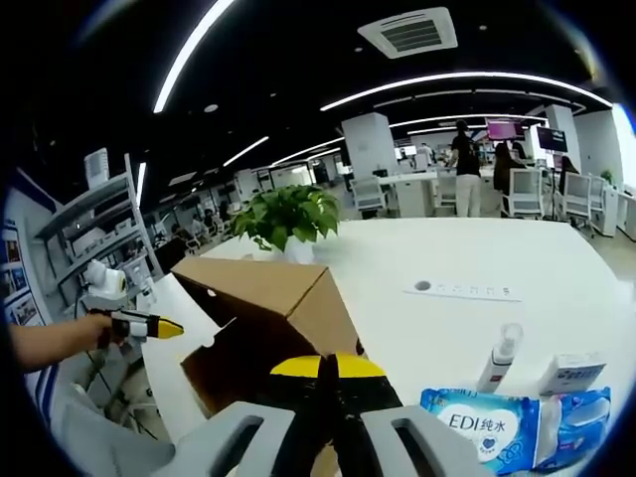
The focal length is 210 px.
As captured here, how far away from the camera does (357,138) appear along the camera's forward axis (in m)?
5.13

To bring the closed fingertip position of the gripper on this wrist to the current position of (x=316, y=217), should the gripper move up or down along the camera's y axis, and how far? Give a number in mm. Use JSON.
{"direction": "up", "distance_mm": 179}

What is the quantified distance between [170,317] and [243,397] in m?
0.57

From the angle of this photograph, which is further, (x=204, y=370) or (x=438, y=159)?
(x=438, y=159)

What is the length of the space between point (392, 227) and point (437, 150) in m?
6.21

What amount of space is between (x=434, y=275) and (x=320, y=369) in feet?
1.61

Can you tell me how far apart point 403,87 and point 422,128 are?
2.26 meters

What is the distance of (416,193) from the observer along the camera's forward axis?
2824mm

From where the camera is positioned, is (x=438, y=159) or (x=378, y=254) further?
(x=438, y=159)

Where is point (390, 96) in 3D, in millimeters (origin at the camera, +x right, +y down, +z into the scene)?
(1532, -3877, 3901)

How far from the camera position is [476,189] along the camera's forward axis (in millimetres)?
2050

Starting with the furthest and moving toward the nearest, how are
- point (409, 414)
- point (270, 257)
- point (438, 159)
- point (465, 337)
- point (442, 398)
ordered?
point (438, 159) → point (270, 257) → point (465, 337) → point (442, 398) → point (409, 414)

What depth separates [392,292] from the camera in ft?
1.59

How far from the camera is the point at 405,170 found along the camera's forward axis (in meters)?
4.92

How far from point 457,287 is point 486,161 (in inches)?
212.71

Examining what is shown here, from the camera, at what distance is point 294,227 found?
650mm

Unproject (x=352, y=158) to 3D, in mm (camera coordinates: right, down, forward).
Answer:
(692, -2683, 5367)

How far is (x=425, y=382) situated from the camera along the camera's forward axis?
0.25 m

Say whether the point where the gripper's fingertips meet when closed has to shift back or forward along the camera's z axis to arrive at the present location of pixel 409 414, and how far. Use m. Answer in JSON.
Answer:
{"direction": "back", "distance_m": 0.078}

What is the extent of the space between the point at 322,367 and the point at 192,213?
261.16 inches

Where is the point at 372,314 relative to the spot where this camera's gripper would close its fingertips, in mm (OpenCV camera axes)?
(84, 71, 303)

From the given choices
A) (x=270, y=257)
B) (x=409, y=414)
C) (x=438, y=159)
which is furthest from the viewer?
(x=438, y=159)

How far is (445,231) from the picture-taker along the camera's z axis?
2.423 feet

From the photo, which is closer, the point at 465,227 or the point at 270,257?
the point at 465,227

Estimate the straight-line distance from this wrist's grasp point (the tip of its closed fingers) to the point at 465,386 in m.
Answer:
0.24

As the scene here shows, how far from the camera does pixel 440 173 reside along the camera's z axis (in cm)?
250.5

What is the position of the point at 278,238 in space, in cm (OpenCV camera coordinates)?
(-14.1, -5.0, 60.0)
